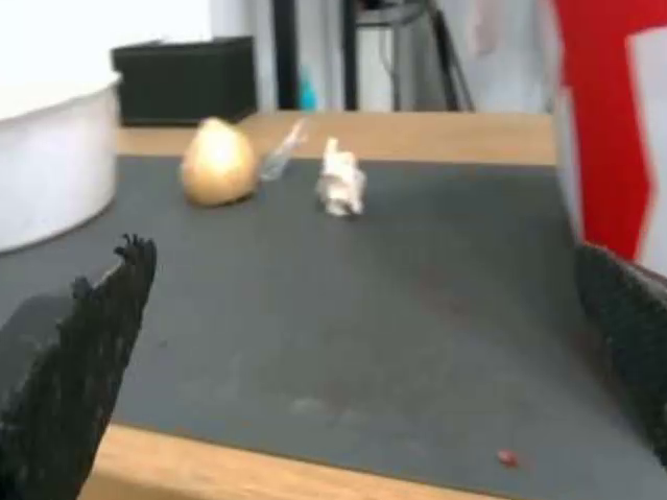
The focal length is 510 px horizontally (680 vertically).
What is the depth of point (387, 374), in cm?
27.9
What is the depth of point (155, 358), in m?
0.30
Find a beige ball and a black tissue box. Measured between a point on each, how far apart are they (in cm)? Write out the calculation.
Beige ball: pixel (219, 169), depth ~ 48.5 cm
Black tissue box: pixel (174, 82), depth ~ 82.9 cm
Difference in the image plane ~ 21.0 cm
Depth difference = 82.9 - 48.5 = 34.4 cm
Total distance = sqrt(difference in the image plane**2 + depth difference**2) = sqrt(21.0**2 + 34.4**2) = 40.3 cm
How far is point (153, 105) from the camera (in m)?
0.85
